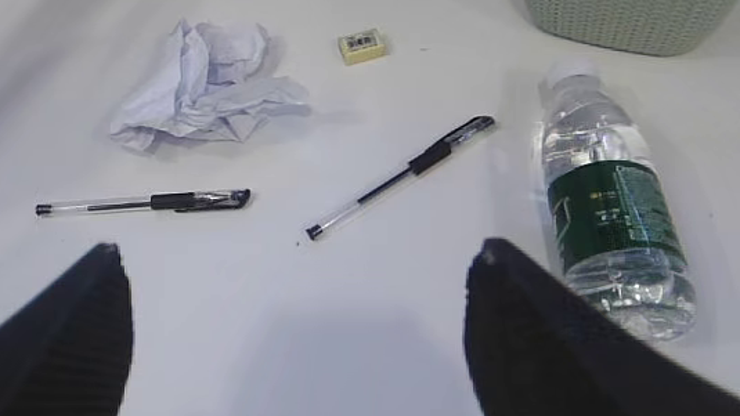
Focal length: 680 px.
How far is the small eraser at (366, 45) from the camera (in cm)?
52.9
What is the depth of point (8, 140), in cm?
53.1
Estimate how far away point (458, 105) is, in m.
0.487
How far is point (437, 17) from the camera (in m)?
0.548
